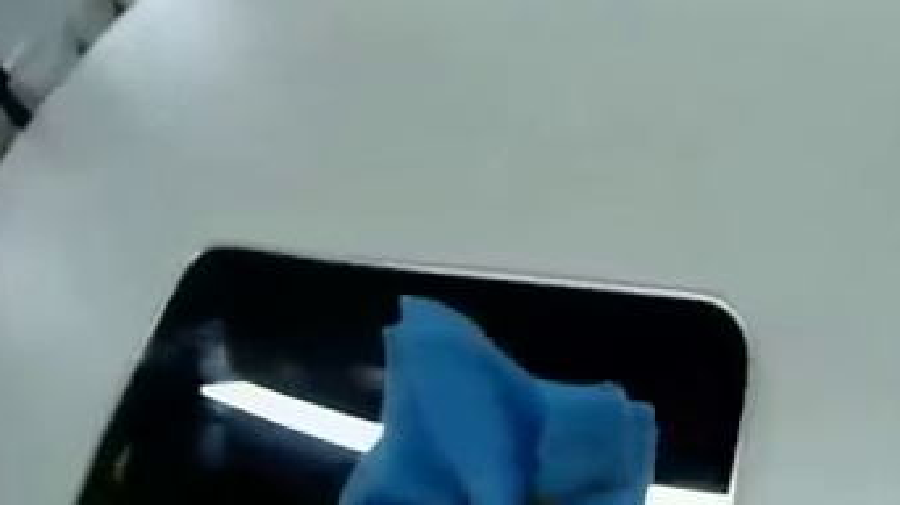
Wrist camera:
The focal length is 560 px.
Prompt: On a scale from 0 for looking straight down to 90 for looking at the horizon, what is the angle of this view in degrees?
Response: roughly 42 deg

